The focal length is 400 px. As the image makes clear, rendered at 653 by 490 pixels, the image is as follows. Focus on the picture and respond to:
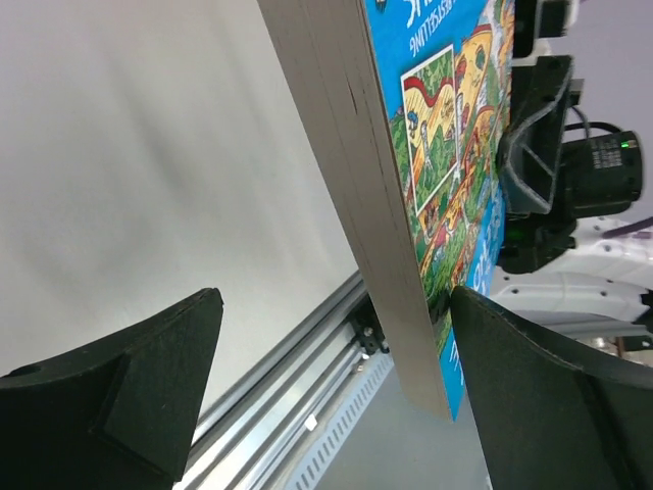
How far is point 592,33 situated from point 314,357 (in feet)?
2.144

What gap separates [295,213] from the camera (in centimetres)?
50.3

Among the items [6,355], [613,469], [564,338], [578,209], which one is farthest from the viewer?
[578,209]

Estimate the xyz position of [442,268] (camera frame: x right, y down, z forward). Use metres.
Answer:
(0.037, 0.008, 0.135)

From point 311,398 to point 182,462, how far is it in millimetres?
370

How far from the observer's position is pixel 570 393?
72 mm

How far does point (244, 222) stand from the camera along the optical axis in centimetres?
43.4

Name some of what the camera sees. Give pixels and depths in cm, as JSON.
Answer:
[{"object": "grey-white page block", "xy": [347, 153], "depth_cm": 9.6}]

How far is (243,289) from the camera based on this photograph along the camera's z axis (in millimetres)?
415

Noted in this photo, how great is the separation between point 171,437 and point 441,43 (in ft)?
0.424

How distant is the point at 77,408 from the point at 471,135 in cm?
14.4

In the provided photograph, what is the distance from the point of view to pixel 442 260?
13.4 cm

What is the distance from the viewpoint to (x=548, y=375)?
0.261ft

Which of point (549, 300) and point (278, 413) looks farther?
point (549, 300)

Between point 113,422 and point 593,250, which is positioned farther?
point 593,250

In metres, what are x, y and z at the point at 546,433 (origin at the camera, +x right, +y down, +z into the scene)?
(0.044, 0.038, 0.080)

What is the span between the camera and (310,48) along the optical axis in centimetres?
8.1

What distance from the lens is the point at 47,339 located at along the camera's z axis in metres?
0.271
